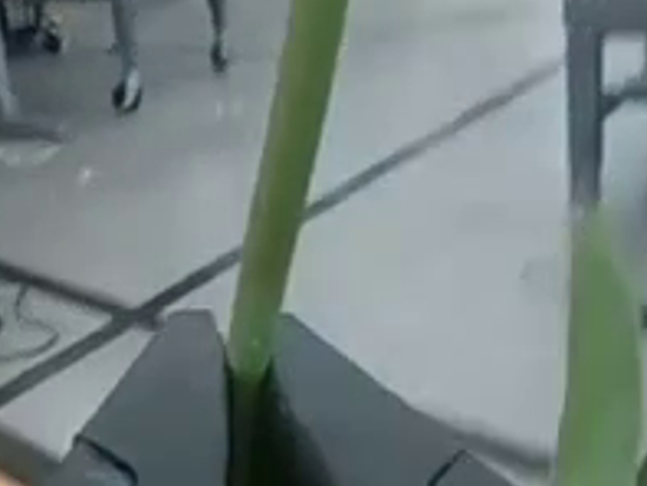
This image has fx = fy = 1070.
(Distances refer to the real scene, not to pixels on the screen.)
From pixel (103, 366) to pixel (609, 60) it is 1.67m.
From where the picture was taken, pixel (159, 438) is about 0.08m away.
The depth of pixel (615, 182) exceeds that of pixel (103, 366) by 0.70m.
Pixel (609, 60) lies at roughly 3.11m from the camera.
